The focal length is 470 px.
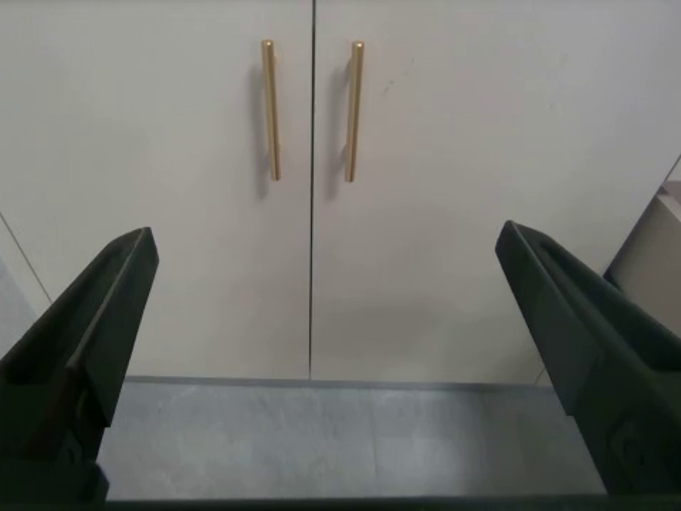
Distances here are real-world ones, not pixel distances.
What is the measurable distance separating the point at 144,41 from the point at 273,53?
0.393 ft

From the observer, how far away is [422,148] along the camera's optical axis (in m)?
0.506

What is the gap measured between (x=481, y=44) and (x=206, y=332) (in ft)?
1.750

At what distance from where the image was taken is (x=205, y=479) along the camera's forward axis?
30.18 inches

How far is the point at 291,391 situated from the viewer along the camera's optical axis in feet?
2.917

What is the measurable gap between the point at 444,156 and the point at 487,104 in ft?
0.222

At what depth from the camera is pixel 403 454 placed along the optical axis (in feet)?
2.730

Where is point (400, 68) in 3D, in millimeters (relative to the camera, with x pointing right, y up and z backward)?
(55, 175, -442)

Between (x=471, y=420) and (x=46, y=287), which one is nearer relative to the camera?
(x=46, y=287)

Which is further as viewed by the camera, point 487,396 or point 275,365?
point 487,396

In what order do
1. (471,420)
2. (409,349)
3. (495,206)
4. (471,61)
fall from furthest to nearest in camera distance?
1. (471,420)
2. (409,349)
3. (495,206)
4. (471,61)

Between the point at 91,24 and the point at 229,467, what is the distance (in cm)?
69.6

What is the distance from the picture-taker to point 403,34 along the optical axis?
42.0cm

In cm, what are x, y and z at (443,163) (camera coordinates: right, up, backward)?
(11.1, 10.0, -52.2)

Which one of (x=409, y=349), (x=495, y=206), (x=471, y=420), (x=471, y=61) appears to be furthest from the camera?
(x=471, y=420)

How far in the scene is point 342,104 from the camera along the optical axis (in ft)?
1.522

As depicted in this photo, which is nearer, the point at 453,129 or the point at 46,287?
the point at 453,129

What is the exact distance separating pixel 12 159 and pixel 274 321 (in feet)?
1.310

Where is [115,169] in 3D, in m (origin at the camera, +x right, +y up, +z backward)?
(-0.251, 0.096, -0.494)

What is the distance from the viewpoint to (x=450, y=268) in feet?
2.099

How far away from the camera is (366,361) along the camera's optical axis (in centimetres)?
78.8

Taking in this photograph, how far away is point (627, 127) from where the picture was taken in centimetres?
50.8

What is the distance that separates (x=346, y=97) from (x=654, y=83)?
29.6 centimetres
